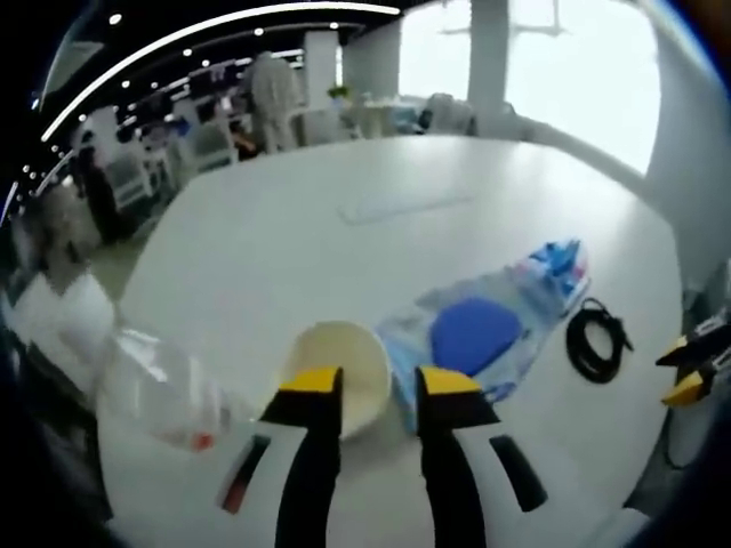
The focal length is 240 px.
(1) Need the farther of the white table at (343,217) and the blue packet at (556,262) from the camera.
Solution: The white table.
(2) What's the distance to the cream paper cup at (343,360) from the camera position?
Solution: 5.0 inches.
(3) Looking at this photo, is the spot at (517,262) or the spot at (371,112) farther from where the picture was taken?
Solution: The spot at (371,112).
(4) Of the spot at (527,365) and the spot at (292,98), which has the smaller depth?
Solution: The spot at (527,365).
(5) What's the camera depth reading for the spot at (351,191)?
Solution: 19.0 inches.
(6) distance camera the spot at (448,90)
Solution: 103.5 inches.
